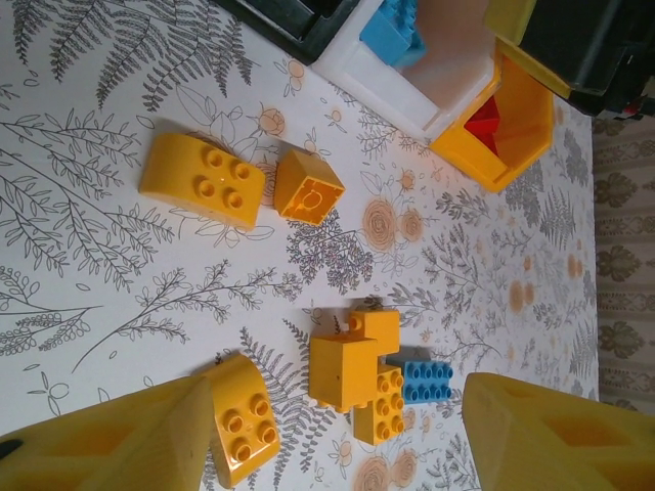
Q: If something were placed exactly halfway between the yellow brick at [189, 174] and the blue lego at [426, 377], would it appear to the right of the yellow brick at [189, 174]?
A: yes
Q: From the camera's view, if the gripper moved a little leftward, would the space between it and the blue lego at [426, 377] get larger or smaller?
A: larger
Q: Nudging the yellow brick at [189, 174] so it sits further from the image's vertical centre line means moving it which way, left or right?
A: left
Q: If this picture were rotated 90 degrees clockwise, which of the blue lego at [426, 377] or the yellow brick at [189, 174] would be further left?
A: the blue lego
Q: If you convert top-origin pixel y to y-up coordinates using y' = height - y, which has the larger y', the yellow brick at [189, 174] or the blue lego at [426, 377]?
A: the yellow brick
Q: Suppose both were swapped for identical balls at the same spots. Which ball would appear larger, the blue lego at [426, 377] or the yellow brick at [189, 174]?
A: the yellow brick
